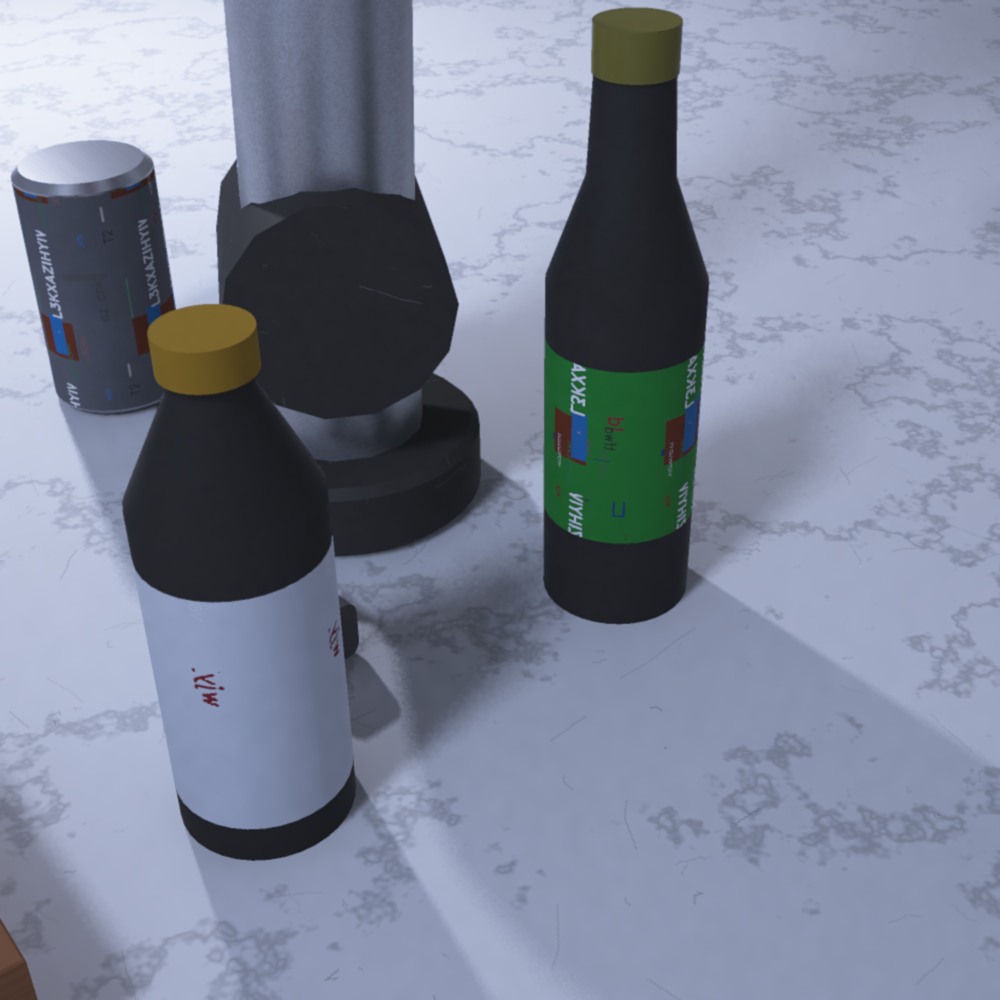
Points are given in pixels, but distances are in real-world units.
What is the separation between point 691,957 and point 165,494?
0.212 meters

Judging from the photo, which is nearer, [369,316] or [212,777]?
[212,777]

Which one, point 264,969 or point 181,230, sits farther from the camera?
point 181,230

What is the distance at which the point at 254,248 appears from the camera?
21.23 inches

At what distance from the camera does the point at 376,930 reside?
450 mm

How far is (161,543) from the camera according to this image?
407 mm

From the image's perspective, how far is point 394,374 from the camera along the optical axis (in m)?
0.579

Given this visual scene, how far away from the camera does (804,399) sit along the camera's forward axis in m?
0.724

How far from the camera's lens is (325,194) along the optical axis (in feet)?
1.788

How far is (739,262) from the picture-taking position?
2.828 ft

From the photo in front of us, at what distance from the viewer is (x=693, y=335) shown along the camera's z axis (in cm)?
51.5

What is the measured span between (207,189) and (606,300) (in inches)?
21.50

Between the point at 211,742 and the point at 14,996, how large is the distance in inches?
3.65

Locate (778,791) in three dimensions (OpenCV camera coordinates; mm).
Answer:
(97, 101, 497)

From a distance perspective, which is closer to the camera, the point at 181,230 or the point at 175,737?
the point at 175,737

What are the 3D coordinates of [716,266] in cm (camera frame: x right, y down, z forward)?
(13.0, -14.0, 85.8)

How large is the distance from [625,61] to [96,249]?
30.6 cm
